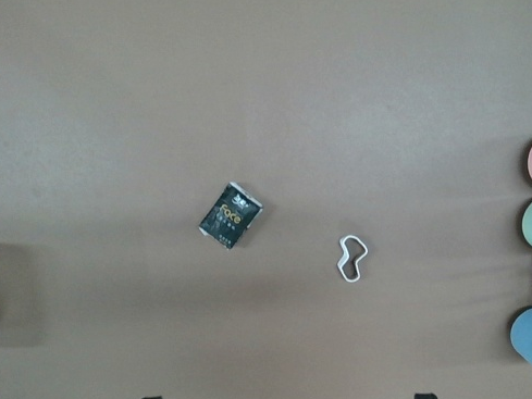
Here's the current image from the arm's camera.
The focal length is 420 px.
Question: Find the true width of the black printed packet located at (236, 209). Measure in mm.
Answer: 54

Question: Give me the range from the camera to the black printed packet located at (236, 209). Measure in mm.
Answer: 572

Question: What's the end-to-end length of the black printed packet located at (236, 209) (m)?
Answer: 0.078

